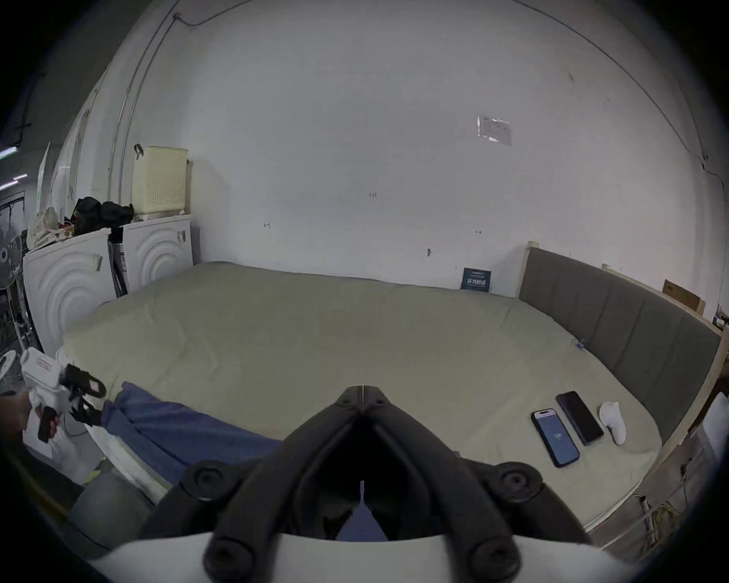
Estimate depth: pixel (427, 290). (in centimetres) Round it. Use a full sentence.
From the viewpoint of this photo, pixel (427, 290) is 114 cm away.
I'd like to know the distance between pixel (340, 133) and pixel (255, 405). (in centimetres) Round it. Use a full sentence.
The 3D distance between pixel (340, 133) and pixel (255, 405) comes to 129 cm.
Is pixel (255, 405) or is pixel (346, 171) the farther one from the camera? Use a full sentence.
Depth comparison of pixel (255, 405) and pixel (346, 171): the farther is pixel (346, 171).
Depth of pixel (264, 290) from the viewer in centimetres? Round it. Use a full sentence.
The range from the camera to pixel (264, 290) is 91 cm.
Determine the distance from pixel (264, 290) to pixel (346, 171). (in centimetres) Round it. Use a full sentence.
Going straight from pixel (264, 290) to pixel (346, 171) covers 77 cm.
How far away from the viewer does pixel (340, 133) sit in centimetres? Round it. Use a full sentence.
From the lens, pixel (340, 133) is about 104 cm away.
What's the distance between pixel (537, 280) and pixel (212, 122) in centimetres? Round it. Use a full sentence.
The real-world distance between pixel (537, 280) and pixel (212, 122) is approximately 230 cm.
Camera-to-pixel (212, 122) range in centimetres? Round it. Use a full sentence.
Pixel (212, 122) sits 104 cm from the camera.
